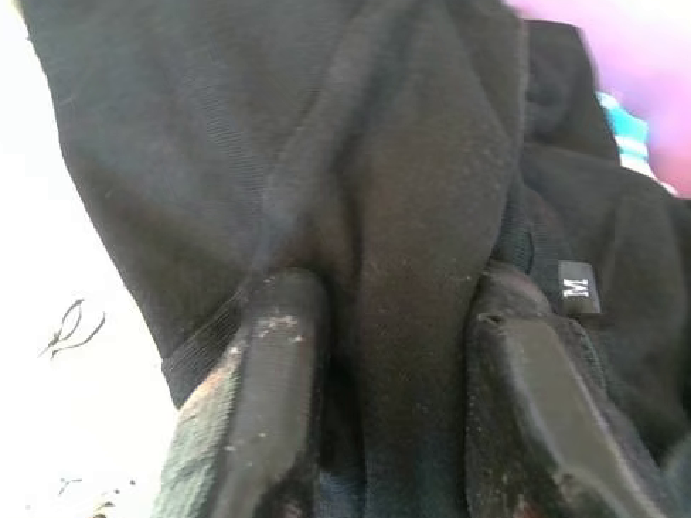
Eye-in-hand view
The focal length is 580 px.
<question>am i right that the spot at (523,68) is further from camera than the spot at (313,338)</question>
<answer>yes</answer>
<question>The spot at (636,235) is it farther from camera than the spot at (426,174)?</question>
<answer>yes</answer>
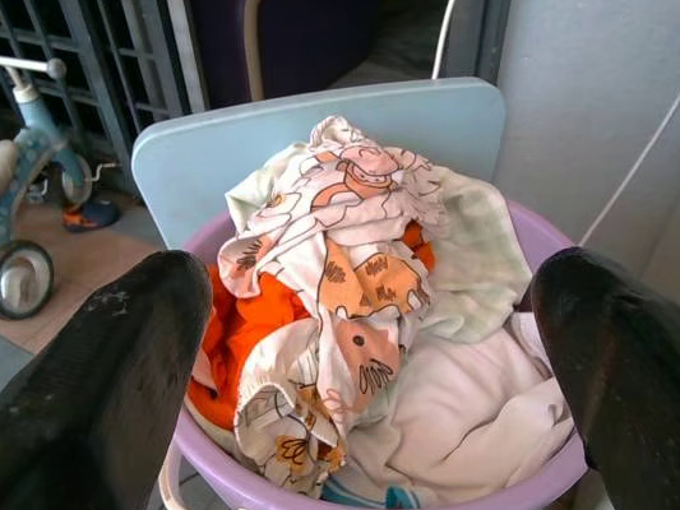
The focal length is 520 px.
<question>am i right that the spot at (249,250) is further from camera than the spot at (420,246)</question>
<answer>no</answer>
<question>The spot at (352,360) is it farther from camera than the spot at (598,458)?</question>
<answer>yes</answer>
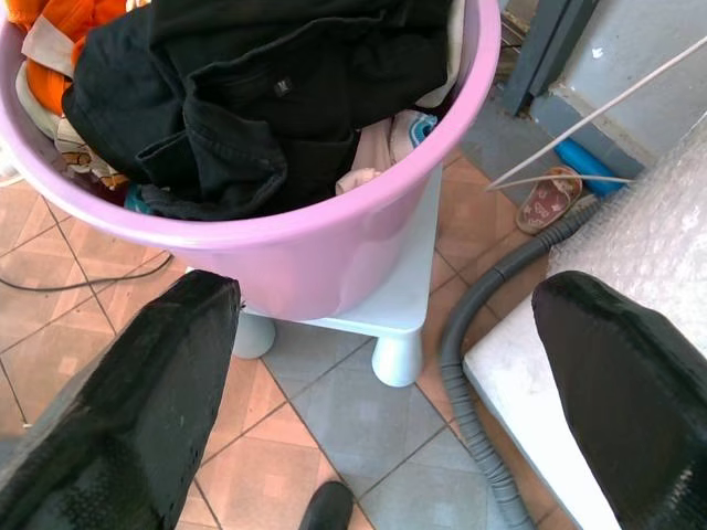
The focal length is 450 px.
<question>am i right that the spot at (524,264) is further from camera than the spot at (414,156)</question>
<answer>yes</answer>
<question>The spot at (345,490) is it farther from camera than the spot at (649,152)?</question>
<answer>no</answer>
